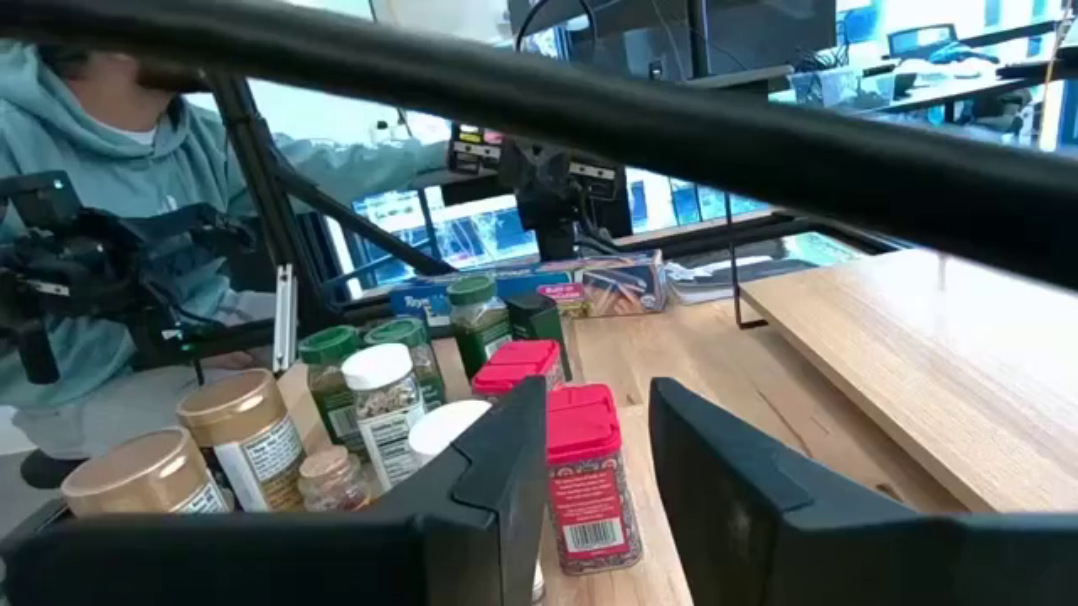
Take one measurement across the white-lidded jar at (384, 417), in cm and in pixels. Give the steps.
True size ≈ 4.2 cm
Opposite edges: (358, 425), (423, 406)
Apparent size = √((423 - 358)² + (425 - 406)²) = 68 px
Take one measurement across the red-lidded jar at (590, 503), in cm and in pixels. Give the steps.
True size ≈ 9.9 cm
Opposite edges: (569, 387), (603, 569)
Apparent size = √((603 - 569)² + (569 - 387)²) = 185 px
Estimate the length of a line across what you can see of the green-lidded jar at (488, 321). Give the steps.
True size ≈ 5.0 cm
Opposite edges: (453, 332), (508, 316)
Apparent size = √((508 - 453)² + (332 - 316)²) = 57 px
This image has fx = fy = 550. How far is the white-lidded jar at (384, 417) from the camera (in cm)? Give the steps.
Depth = focal length · true size / apparent size = 550 · 4.2 / 68 = 34.0 cm
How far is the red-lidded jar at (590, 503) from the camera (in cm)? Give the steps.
Depth = focal length · true size / apparent size = 550 · 9.9 / 185 = 29.4 cm
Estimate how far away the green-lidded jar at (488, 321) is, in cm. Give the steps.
Depth = focal length · true size / apparent size = 550 · 5.0 / 57 = 48.2 cm
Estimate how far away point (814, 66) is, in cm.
252.5
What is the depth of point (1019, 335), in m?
0.350
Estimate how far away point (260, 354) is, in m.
0.814
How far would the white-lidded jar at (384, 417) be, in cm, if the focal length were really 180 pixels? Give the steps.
Depth = focal length · true size / apparent size = 180 · 4.2 / 68 = 11.1 cm
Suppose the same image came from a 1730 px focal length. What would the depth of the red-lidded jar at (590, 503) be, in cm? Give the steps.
Depth = focal length · true size / apparent size = 1730 · 9.9 / 185 = 92.6 cm
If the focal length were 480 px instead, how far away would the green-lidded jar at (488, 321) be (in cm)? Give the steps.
Depth = focal length · true size / apparent size = 480 · 5.0 / 57 = 42.1 cm
